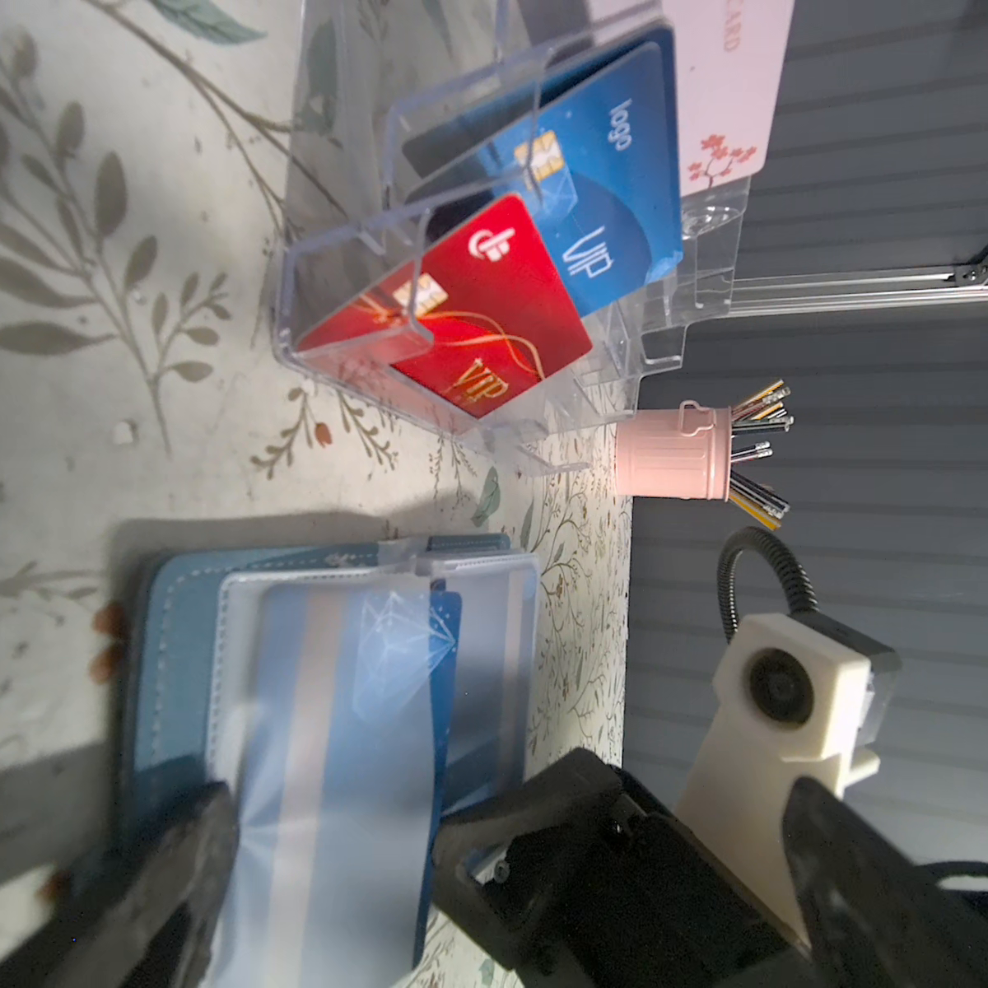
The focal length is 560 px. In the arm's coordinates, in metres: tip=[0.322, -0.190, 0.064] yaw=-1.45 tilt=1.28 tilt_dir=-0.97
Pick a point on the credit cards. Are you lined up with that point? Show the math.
Credit cards: pixel (398, 668)
Where the gripper would land if lowered vertically: (306, 778)
Offset right in the image ≈ 0.024 m
Offset up in the image ≈ 0.014 m
Image right, in the arm's axes = (cos(yaw), sin(yaw)) = (cos(-1.45), sin(-1.45)) = (0.121, -0.993)
Image up, in the arm's axes = (-sin(yaw), cos(yaw)) = (0.993, 0.121)
Move = offset right × image right + offset up × image up = 0.024 × (0.121, -0.993) + 0.014 × (0.993, 0.121) = (0.017, -0.022) m
New position = tip + move = (0.322, -0.190) + (0.017, -0.022) = (0.339, -0.212) m
Distance to move = √(0.017² + (-0.022)²) = 0.028 m
Lined up (within 0.02 m)? 0.028 ≥ 0.02, so no
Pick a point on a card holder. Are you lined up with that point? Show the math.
Card holder: pixel (177, 600)
Where the gripper would land if lowered vertically: (306, 778)
Offset right in the image ≈ -0.022 m
Offset up in the image ≈ 0.036 m
Image right, in the arm's axes = (cos(yaw), sin(yaw)) = (cos(-1.45), sin(-1.45)) = (0.121, -0.993)
Image up, in the arm's axes = (-sin(yaw), cos(yaw)) = (0.993, 0.121)
Move = offset right × image right + offset up × image up = -0.022 × (0.121, -0.993) + 0.036 × (0.993, 0.121) = (0.033, 0.026) m
New position = tip + move = (0.322, -0.190) + (0.033, 0.026) = (0.355, -0.164) m
Distance to move = √(0.033² + 0.026²) = 0.042 m
Lined up (within 0.02 m)? 0.042 ≥ 0.02, so no
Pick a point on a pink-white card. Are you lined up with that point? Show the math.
Pink-white card: pixel (729, 86)
Where the gripper would land if lowered vertically: (306, 778)
Offset right in the image ≈ 0.061 m
Offset up in the image ≈ 0.145 m
Image right, in the arm's axes = (cos(yaw), sin(yaw)) = (cos(-1.45), sin(-1.45)) = (0.121, -0.993)
Image up, in the arm's axes = (-sin(yaw), cos(yaw)) = (0.993, 0.121)
Move = offset right × image right + offset up × image up = 0.061 × (0.121, -0.993) + 0.145 × (0.993, 0.121) = (0.151, -0.043) m
New position = tip + move = (0.322, -0.190) + (0.151, -0.043) = (0.473, -0.233) m
Distance to move = √(0.151² + (-0.043)²) = 0.157 m
Lined up (within 0.02 m)? 0.157 ≥ 0.02, so no
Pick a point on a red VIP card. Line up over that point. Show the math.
Red VIP card: pixel (469, 317)
Where the gripper would land if lowered vertically: (306, 778)
Offset right in the image ≈ 0.035 m
Offset up in the image ≈ 0.090 m
Image right, in the arm's axes = (cos(yaw), sin(yaw)) = (cos(-1.45), sin(-1.45)) = (0.121, -0.993)
Image up, in the arm's axes = (-sin(yaw), cos(yaw)) = (0.993, 0.121)
Move = offset right × image right + offset up × image up = 0.035 × (0.121, -0.993) + 0.090 × (0.993, 0.121) = (0.094, -0.024) m
New position = tip + move = (0.322, -0.190) + (0.094, -0.024) = (0.416, -0.214) m
Distance to move = √(0.094² + (-0.024)²) = 0.097 m
Already lined up (within 0.02 m)? 0.097 ≥ 0.02, so no
